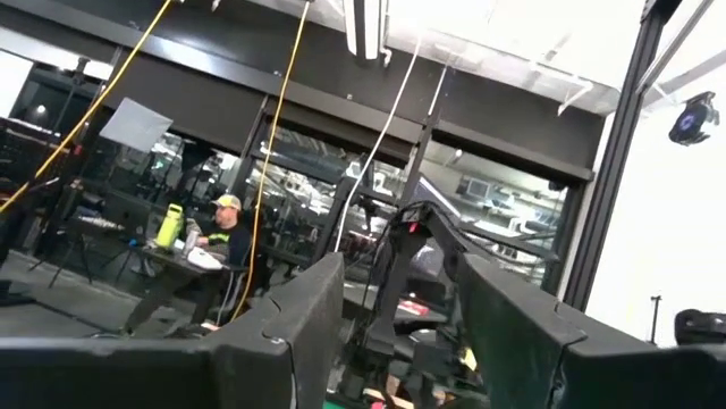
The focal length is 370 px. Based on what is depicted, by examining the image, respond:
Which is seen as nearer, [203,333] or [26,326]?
[203,333]

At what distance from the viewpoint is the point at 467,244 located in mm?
615

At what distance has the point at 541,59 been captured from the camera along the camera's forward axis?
334.0 cm

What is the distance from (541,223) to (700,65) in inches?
72.00

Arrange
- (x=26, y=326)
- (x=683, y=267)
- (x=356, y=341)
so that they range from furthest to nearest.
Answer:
1. (x=683, y=267)
2. (x=26, y=326)
3. (x=356, y=341)

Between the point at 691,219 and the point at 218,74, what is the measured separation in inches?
176.96

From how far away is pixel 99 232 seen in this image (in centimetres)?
201.4

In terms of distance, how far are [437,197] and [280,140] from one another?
257.4 centimetres

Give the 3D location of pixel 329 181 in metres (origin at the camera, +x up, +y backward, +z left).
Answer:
(0.271, -3.648, 0.364)

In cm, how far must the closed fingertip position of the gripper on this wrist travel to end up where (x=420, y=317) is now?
130.5

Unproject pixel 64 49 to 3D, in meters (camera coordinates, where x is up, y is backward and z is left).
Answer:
(1.528, -3.498, 2.906)

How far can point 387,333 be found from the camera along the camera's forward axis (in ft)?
2.390

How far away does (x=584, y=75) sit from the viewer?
131.24 inches

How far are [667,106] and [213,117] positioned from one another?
4404 millimetres

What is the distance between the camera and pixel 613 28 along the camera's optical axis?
2.803 m

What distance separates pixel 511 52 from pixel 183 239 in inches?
124.20

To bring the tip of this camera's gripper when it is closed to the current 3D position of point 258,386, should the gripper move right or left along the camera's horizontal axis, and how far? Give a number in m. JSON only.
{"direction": "left", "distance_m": 0.023}

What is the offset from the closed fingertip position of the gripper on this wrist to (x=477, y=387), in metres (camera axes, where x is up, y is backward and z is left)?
(-0.202, -0.342, -0.126)

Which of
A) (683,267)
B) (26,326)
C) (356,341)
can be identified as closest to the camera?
(356,341)

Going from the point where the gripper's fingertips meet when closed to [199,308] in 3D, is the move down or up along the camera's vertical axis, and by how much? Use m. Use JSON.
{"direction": "down", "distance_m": 0.555}

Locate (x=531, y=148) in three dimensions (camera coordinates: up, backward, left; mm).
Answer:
(593, -3606, -1625)

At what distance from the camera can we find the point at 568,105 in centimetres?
364.6

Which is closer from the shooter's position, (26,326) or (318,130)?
(26,326)

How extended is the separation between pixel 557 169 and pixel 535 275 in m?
1.054

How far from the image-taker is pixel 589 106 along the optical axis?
3616 mm

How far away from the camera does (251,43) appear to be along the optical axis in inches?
143.74

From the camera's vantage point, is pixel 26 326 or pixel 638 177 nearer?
pixel 26 326
